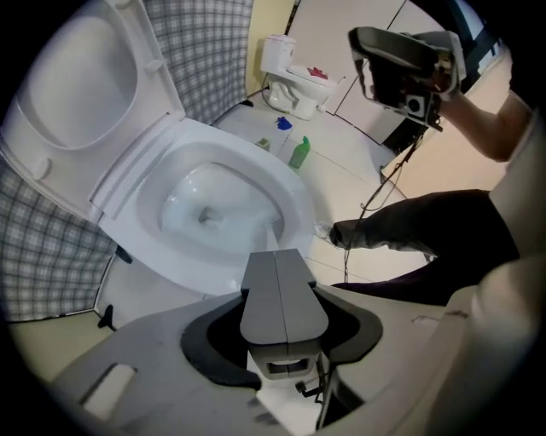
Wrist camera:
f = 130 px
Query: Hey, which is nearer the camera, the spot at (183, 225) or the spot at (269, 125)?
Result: The spot at (183, 225).
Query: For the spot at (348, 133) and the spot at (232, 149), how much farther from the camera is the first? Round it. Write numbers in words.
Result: Ninety-three centimetres.
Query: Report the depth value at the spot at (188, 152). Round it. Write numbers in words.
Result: Twenty-eight centimetres.
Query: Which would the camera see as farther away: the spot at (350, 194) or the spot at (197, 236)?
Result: The spot at (350, 194).
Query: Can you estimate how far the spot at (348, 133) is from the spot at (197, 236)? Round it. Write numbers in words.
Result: One hundred seventy-four centimetres.
